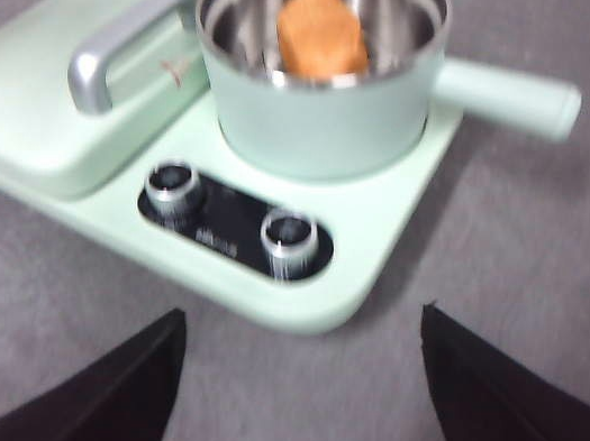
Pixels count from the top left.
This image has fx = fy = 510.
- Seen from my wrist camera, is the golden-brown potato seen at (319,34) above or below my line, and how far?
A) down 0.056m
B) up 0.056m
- B
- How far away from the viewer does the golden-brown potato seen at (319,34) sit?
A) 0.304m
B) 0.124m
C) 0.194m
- A
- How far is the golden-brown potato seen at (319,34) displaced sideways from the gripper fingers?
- Right 0.011m
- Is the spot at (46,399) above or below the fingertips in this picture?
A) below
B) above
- A
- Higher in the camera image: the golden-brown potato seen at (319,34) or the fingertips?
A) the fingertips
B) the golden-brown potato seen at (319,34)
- B
